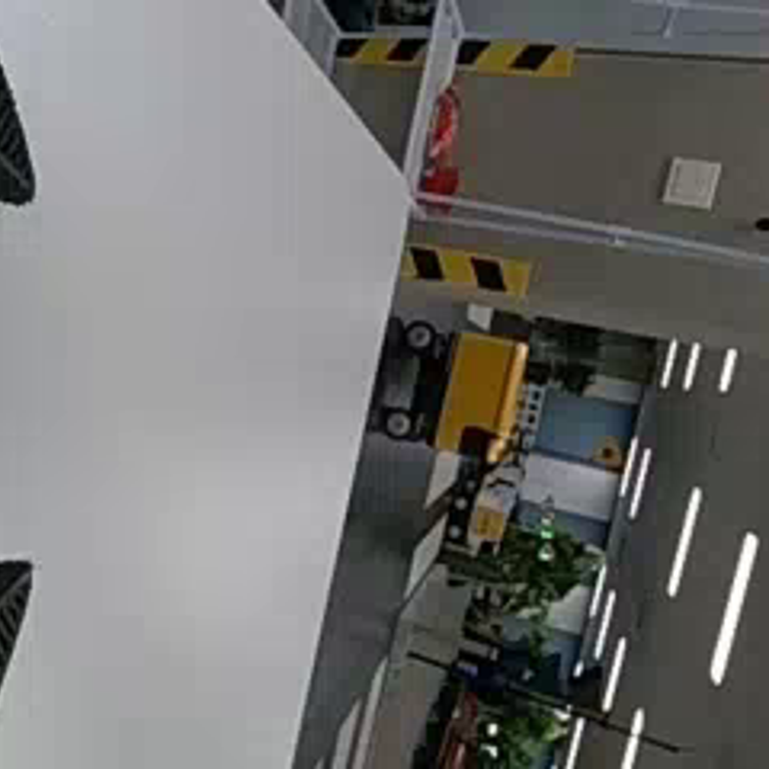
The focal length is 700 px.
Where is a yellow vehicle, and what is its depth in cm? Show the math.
Location: (459, 414)
Opposite edges: (443, 449), (469, 334)
Apparent size = √((469 - 443)² + (449 - 334)²) = 118 px
True size ≈ 70.1 cm
Depth = focal length · true size / apparent size = 700 · 70.1 / 118 = 415.8 cm
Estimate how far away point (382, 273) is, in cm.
56.7
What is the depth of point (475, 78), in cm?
208.9
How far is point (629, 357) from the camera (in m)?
11.570
